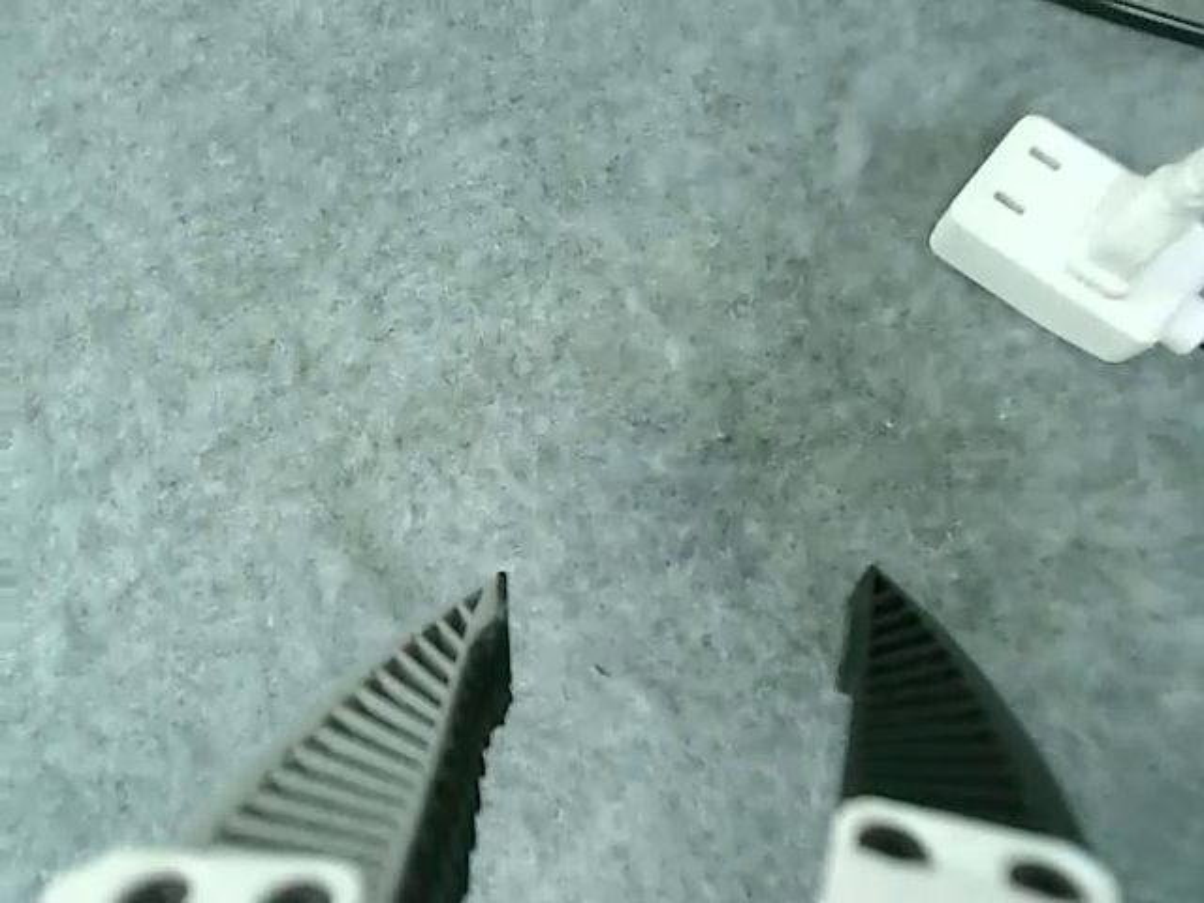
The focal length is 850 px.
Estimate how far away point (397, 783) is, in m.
0.086
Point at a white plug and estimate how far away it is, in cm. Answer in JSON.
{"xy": [1026, 230], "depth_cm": 17.4}
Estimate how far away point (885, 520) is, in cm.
18.9
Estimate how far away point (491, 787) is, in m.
0.196
